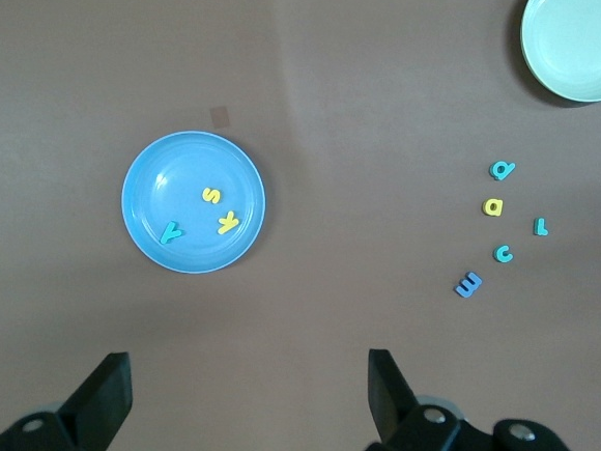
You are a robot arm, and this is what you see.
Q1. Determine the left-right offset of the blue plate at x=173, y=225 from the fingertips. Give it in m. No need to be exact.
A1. Estimate: 0.14 m left.

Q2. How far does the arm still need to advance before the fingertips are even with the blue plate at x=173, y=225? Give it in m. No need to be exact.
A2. 0.41 m from the fingertips.

